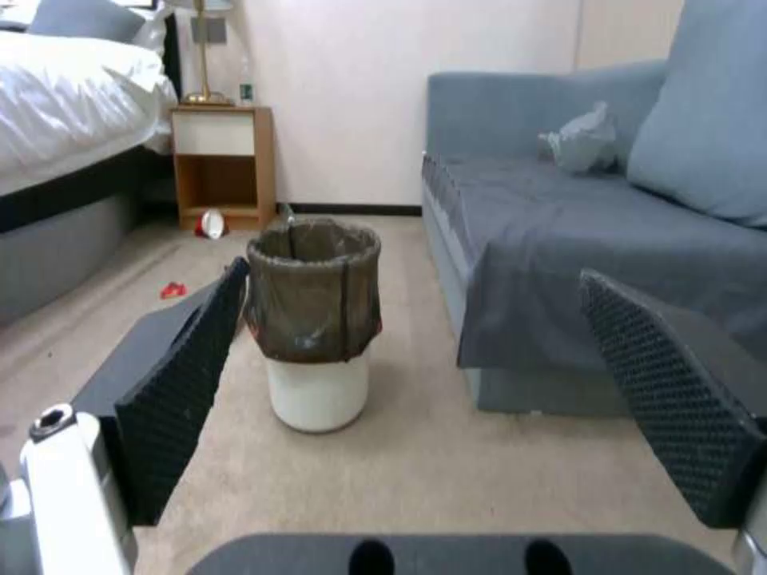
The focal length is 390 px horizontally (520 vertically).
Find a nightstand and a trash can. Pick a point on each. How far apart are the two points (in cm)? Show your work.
Nightstand: at (222, 144), depth: about 167.3 cm
Trash can: at (312, 316), depth: about 63.8 cm
Difference in the image plane: about 76.9 cm
Depth difference = 167.3 - 63.8 = 103.5 cm
Total distance = sqrt(difference in the image plane^2 + depth difference^2) = sqrt(76.9^2 + 103.5^2) = 128.9 cm
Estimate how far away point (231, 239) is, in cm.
167.2
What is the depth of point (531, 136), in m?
1.821
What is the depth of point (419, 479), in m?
0.613
